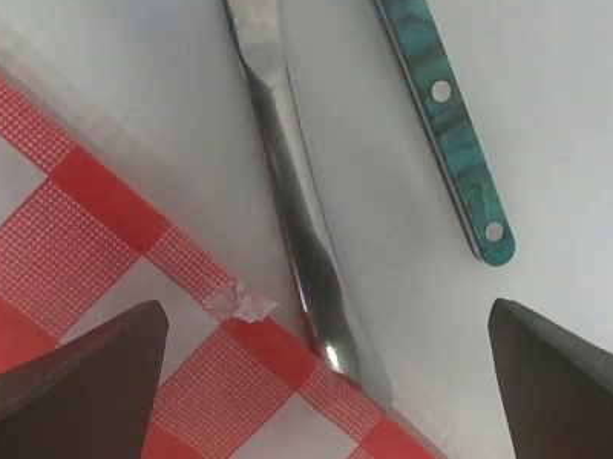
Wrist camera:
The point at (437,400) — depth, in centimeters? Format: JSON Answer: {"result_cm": 21.4}
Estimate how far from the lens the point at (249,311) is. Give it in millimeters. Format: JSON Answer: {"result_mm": 177}
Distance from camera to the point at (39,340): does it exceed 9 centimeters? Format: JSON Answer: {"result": true}
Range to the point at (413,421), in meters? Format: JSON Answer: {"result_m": 0.211}
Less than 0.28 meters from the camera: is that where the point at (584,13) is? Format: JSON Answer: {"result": true}
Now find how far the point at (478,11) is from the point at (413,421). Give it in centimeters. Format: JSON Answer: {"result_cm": 14.1}
